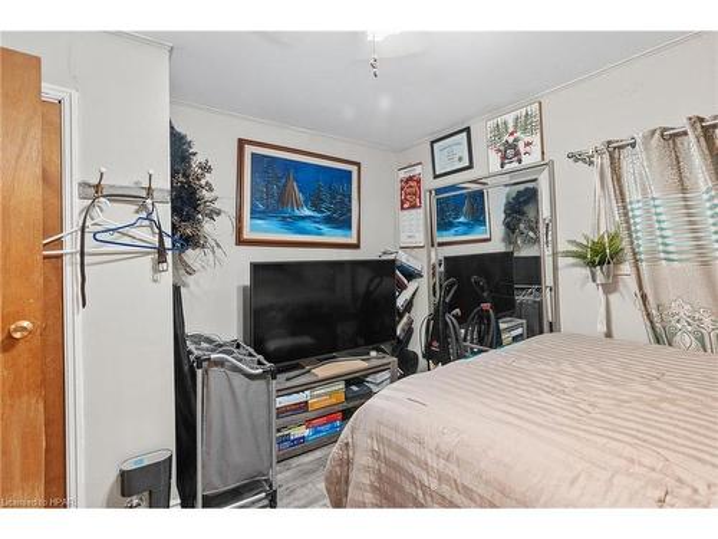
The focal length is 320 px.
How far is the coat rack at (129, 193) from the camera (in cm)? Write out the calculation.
Endpoints: (77, 190), (170, 193)
True size ≈ 39.2 cm
Size in pixels = √((170 - 77)² + (193 - 190)²) = 93 px
Distance = focal length · true size / size in pixels = 320 · 39.2 / 93 = 134.9 cm
